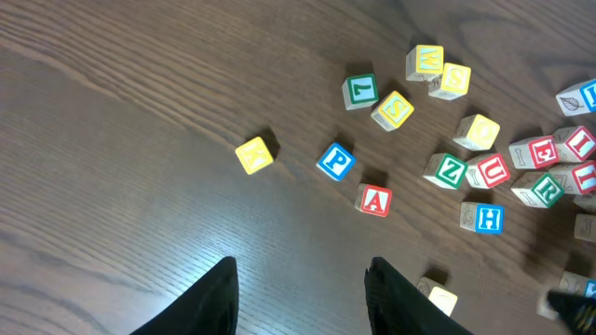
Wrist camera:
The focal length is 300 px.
> Please report the distance between the lens and the spot at (246, 90).
About 34.7 centimeters.
> Between the spot at (64, 190) and the spot at (246, 90), what's the distance?
They're about 23.4 centimeters apart.
> What is the distance between the camera and the spot at (310, 239)?
34.8 centimeters from the camera.
> Looking at this photo, what's the depth of the spot at (441, 88)?
Approximately 32.6 centimeters.
